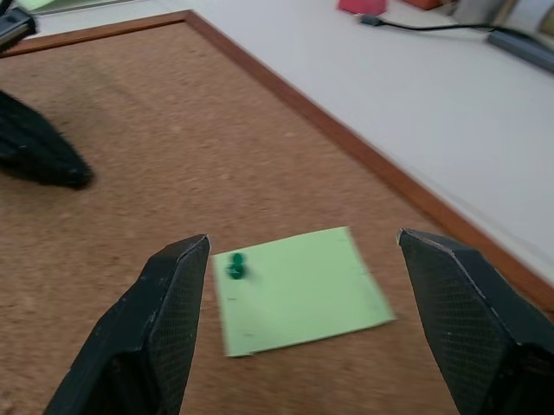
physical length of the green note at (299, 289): 7.3 cm
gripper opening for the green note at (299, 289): 5.2 cm
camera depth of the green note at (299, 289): 15.6 cm
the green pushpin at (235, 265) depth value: 15.5 cm
